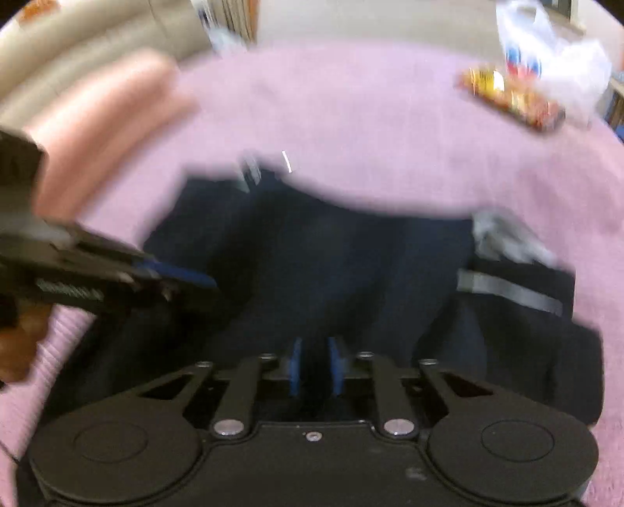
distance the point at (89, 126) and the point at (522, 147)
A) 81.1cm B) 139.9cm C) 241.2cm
A
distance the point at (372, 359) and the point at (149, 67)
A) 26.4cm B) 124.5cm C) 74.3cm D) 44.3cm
C
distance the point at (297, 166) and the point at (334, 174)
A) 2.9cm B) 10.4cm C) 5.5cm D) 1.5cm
C
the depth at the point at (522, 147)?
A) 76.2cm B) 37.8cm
B
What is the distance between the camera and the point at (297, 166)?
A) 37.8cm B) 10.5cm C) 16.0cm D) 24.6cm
A
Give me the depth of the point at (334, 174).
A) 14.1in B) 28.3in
A
